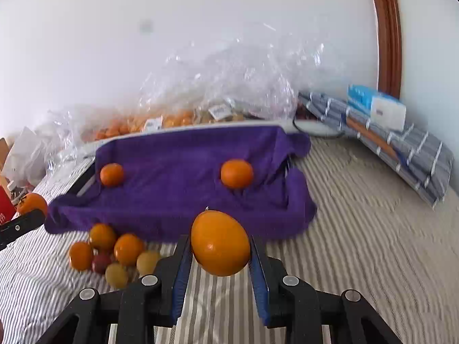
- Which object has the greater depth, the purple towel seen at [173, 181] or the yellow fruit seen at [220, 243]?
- The purple towel
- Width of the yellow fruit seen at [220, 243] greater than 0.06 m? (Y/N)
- N
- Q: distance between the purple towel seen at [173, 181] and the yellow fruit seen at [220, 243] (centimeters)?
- 21.0 cm
